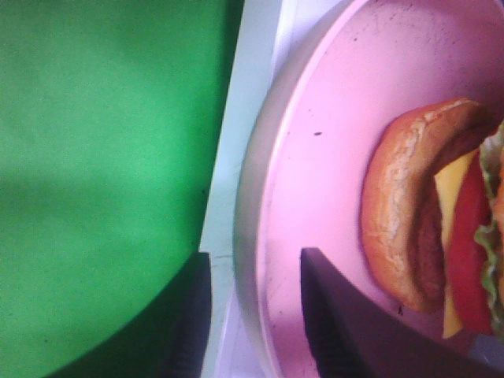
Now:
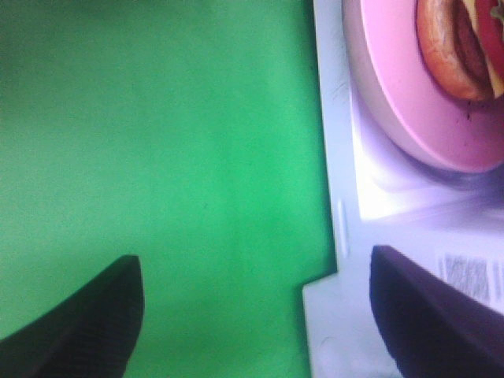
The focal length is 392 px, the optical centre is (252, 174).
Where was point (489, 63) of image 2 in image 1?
[449, 298]
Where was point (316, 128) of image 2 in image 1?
hidden
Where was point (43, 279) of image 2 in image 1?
out of view
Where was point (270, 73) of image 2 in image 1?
[126, 196]
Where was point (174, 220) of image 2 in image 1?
out of view
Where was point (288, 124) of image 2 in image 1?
[137, 278]
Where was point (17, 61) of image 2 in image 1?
out of view
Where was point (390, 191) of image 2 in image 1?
out of view
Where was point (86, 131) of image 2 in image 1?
out of view
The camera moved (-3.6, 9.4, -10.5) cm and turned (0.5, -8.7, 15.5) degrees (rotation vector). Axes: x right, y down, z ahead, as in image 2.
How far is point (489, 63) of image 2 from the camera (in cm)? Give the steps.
Match in image 1: (449, 298)
Lens distortion: small
With the camera's turn undone = (449, 298) rotated by (-0.5, 8.7, -15.5) degrees = (561, 243)
Shift in y = 243 - 63 = 180 px
Pixels from centre = 243 - 174 = 69 px
Depth = (focal length · move down - pixels from centre · move ahead) / shift = (392 · 9.4 - 69 · (-10.5)) / 180 = (3684.8 - (-724.5)) / 180 = 4409.3 / 180 = 24.5 cm
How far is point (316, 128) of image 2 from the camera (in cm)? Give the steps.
Match in image 1: hidden, so can't triangulate
Depth ≈ 30.2 cm
